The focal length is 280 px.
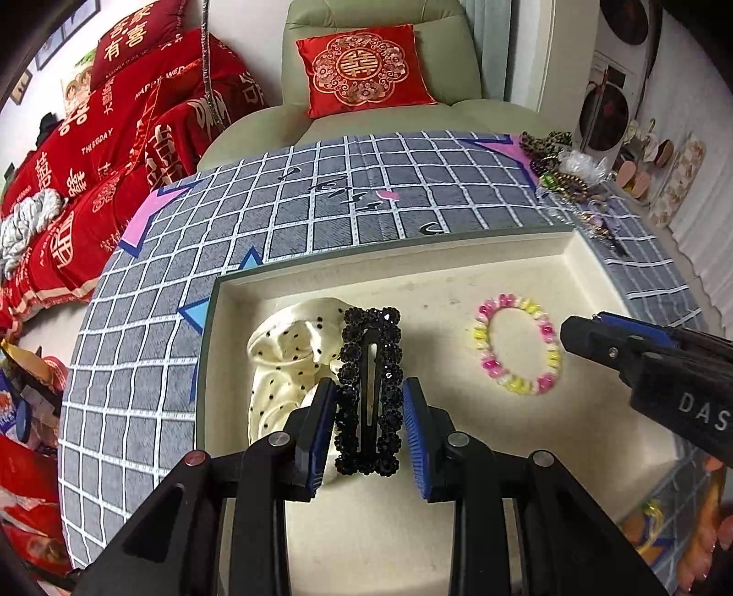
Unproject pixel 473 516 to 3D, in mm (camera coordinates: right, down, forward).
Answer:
(23, 46, 49)

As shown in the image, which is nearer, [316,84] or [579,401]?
[579,401]

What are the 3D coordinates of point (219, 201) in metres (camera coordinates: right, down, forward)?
(-0.183, -0.137, 0.290)

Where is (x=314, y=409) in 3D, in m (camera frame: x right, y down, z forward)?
(-0.019, 0.034, 0.094)

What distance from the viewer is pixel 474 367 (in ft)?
0.533

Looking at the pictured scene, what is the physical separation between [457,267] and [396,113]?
71.3cm

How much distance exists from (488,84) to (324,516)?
4.446 feet

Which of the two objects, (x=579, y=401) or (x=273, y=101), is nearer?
(x=579, y=401)

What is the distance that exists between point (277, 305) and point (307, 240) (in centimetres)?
7.3

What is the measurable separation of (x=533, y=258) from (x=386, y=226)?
0.132m

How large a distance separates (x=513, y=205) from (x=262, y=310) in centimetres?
26.0

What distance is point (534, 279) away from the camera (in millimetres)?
198

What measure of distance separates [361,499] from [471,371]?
0.321 ft

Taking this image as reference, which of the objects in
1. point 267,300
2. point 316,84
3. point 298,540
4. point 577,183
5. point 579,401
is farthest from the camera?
point 316,84

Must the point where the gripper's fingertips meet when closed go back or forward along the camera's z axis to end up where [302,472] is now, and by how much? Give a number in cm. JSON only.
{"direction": "back", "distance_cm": 6.2}

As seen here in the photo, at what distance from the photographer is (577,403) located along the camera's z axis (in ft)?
0.466

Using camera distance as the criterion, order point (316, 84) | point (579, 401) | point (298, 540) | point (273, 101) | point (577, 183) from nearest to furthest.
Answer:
point (298, 540) → point (579, 401) → point (577, 183) → point (316, 84) → point (273, 101)

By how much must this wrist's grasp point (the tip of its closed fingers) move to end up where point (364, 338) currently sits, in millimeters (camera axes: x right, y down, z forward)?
(-2, -23, 4)

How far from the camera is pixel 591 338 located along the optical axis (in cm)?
10.4

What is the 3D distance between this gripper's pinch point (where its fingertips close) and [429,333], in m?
0.064

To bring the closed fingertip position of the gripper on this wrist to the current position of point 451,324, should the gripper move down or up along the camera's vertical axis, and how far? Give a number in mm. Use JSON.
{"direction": "up", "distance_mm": 28}

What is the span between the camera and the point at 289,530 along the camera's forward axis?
117mm

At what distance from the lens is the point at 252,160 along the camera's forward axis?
13.59 inches

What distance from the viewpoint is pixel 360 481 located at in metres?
0.132

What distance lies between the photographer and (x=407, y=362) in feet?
0.549

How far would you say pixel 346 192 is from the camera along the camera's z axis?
27.0 cm

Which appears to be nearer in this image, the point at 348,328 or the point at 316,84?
the point at 348,328
